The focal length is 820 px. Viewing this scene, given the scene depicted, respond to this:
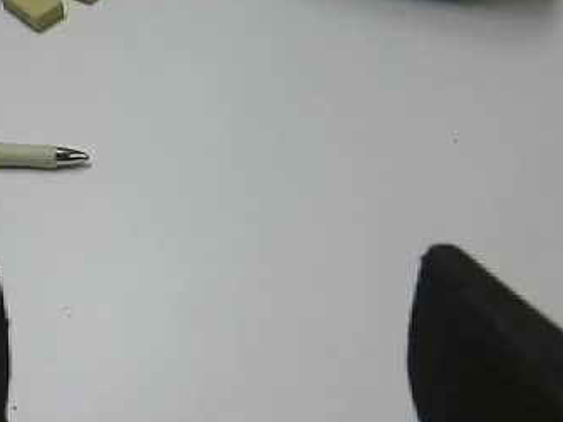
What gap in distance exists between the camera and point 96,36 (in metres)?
0.47

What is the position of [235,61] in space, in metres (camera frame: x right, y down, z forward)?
(-0.026, -0.086, 0.466)

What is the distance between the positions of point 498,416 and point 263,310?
0.29 metres

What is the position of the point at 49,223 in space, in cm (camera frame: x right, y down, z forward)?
(-11.3, 0.6, 39.5)

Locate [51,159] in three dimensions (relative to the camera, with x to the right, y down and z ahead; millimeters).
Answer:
(-116, -25, 407)

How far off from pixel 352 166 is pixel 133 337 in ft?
0.47

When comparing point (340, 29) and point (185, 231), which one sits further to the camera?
point (340, 29)

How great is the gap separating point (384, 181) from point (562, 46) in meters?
0.16

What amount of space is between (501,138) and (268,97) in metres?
0.13

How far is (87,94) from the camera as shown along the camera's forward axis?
0.44 m

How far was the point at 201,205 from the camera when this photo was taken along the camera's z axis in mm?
409

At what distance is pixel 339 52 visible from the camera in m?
0.48

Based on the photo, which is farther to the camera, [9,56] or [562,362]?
[9,56]

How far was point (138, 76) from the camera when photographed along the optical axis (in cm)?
45.3

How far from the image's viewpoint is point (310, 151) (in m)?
0.43

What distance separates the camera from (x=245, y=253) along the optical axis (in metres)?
0.40

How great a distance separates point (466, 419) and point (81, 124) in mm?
356

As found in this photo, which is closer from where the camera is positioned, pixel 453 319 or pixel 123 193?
pixel 453 319

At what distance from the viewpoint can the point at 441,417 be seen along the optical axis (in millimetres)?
114

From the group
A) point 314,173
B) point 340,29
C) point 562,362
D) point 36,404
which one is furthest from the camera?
point 340,29

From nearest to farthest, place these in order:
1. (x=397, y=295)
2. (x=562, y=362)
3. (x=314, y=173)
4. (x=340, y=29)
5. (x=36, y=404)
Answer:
(x=562, y=362), (x=36, y=404), (x=397, y=295), (x=314, y=173), (x=340, y=29)

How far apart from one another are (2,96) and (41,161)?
0.06 meters

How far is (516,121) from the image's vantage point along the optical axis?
46.0cm
